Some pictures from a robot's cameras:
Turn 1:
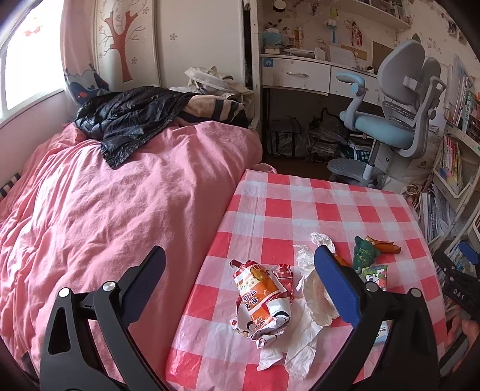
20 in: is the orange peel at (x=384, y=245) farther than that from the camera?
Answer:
Nope.
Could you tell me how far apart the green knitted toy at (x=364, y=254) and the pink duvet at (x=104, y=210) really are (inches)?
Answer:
About 19.4 in.
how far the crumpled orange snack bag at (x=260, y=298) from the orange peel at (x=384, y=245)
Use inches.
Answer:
About 10.2 in.
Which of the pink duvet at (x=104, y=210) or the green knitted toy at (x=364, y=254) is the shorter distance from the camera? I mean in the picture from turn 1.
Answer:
The green knitted toy.
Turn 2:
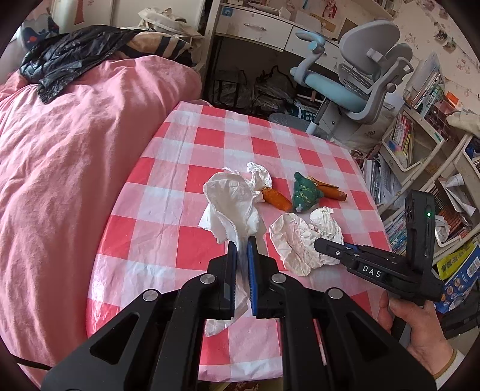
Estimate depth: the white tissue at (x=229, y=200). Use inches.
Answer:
About 5.4 in.
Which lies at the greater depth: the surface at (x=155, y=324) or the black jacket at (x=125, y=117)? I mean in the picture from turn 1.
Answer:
The black jacket at (x=125, y=117).
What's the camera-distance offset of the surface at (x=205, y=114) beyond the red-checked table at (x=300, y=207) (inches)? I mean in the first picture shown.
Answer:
About 9.6 in.
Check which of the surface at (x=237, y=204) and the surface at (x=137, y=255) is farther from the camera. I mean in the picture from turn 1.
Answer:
The surface at (x=237, y=204).
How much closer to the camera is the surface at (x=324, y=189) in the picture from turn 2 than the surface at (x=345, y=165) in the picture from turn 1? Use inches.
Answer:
27.4 in.
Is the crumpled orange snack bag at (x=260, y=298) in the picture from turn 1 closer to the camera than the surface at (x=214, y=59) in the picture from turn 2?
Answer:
Yep.
